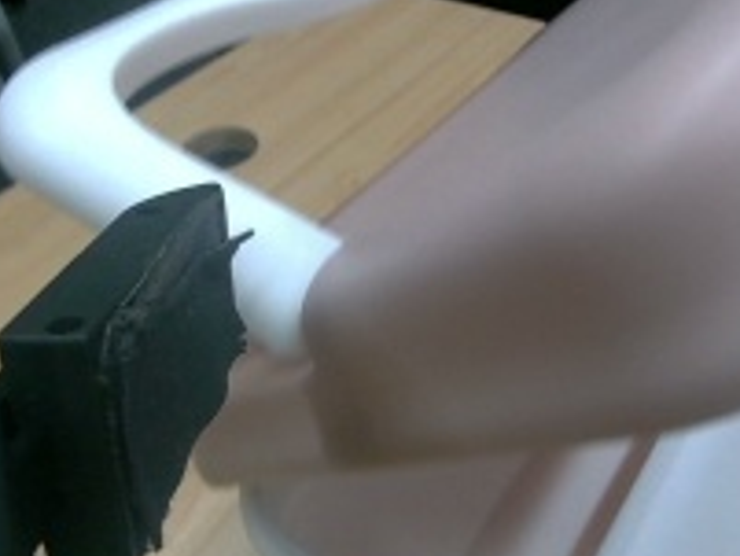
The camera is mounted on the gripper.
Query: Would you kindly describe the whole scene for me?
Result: A thick, rounded white bar curves across the upper left and meets a large, blurry pinkish-brown shape that fills much of the right side. A dark, rough-edged gripper part is at the lower left. Behind them is a tan surface with a round hole in it.
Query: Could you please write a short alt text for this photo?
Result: A blurry close-up of a curved white bar and a smooth pinkish-brown object above a wooden surface, with a black gripper part at the left.
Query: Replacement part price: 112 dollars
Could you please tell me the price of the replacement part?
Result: 112 dollars
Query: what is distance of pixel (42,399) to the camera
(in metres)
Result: 0.076 meters
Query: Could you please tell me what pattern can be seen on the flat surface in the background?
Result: Light wood grain
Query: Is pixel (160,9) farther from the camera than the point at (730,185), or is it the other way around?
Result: pixel (160,9)
